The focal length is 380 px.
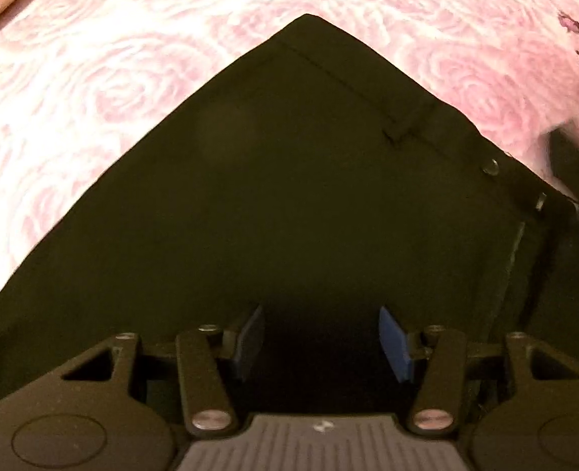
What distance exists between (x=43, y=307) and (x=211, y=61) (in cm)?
17.9

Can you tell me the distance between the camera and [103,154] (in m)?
0.197

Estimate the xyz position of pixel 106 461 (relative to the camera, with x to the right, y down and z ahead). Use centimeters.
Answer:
(-3.1, 3.7, 4.8)

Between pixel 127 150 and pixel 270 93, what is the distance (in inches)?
3.51

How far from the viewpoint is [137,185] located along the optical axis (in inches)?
7.35

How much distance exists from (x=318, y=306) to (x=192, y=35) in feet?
0.651

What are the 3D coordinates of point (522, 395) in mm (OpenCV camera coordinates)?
(46, 33, 60)

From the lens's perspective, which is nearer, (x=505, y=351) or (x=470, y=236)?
(x=505, y=351)

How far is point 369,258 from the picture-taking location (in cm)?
18.2

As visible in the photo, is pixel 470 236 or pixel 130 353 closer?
pixel 130 353

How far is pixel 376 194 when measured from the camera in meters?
0.193

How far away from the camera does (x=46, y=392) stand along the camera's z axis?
2.49 inches

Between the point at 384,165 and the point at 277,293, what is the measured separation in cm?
9.0

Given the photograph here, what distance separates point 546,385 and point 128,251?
7.01 inches

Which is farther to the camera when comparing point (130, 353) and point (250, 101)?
point (250, 101)

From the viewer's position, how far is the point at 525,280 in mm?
177

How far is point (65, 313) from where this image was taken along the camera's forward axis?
0.163 m

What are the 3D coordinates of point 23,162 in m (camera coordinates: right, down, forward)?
(-0.170, -0.044, 0.191)

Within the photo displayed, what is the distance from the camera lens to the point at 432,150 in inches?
8.04

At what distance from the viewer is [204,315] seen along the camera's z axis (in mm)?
170

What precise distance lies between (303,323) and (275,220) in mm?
52
